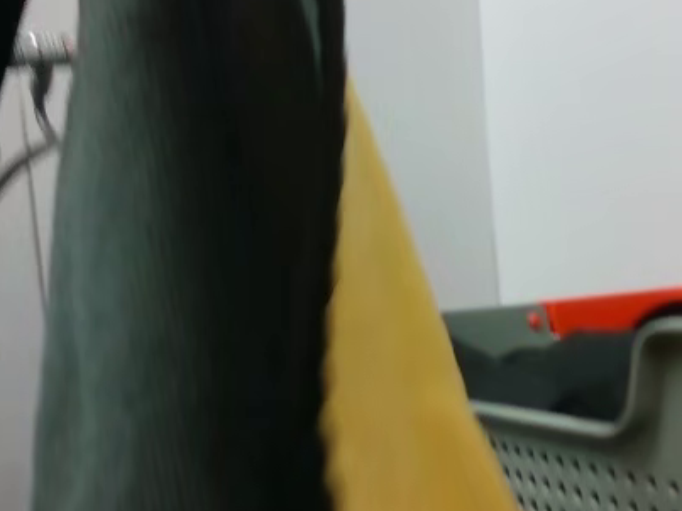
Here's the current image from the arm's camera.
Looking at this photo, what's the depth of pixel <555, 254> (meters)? Close to 0.835m.
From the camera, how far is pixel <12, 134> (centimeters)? Looks like 71.3cm.
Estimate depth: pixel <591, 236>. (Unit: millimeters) It's 797mm away.
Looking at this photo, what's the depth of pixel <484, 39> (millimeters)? 893mm from the camera.
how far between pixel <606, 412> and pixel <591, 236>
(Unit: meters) 0.431m or so.
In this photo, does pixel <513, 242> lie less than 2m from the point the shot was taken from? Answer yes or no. Yes
